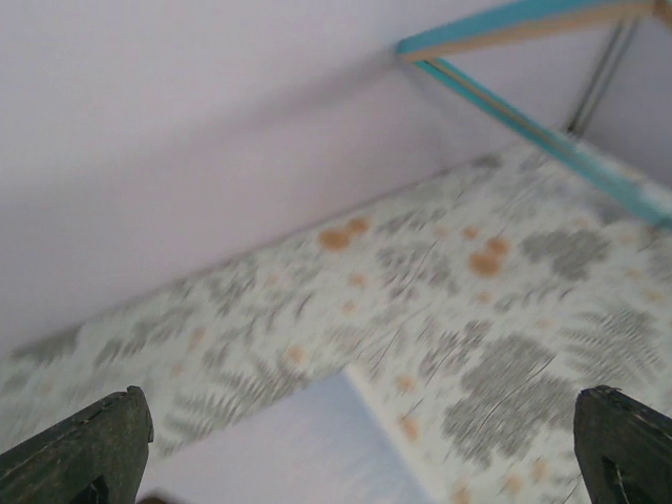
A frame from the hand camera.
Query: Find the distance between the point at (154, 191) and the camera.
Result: 40.3 centimetres
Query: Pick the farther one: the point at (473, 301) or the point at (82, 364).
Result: the point at (473, 301)
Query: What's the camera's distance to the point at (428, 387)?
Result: 41.8 centimetres
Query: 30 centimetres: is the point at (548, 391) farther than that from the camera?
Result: yep
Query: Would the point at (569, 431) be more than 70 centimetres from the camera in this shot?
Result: nope
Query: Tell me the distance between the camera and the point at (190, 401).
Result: 39.6 centimetres
